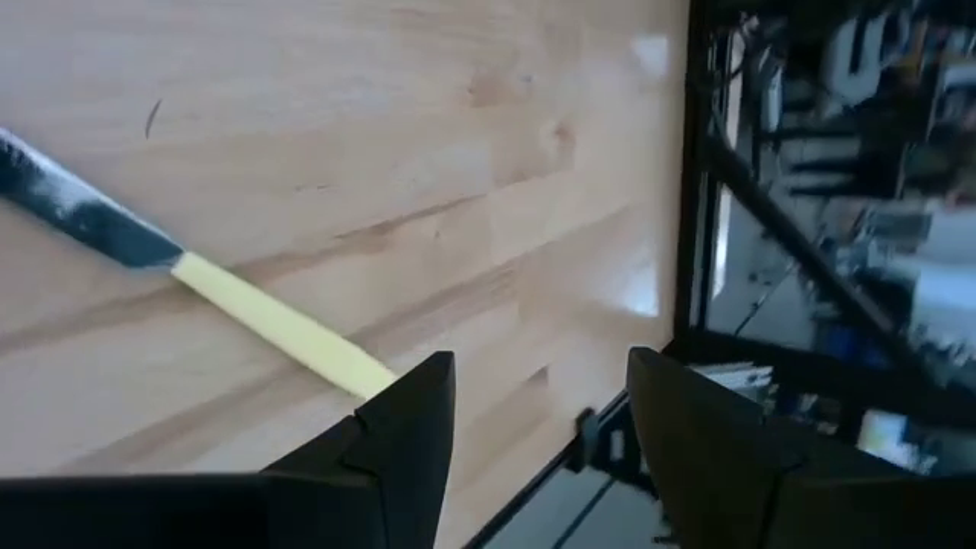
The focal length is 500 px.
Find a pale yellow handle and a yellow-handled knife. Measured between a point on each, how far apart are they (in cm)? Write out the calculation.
Pale yellow handle: pixel (293, 333), depth ≈ 19.9 cm
Yellow-handled knife: pixel (41, 188), depth ≈ 13.8 cm
Difference across the image ≈ 6.7 cm
Depth difference = 19.9 - 13.8 = 6.1 cm
Distance = √(difference across the image² + depth difference²) = √(6.7² + 6.1²) = 9.1 cm
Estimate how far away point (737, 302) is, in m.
0.591
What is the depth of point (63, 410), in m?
0.151
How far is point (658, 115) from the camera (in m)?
0.439
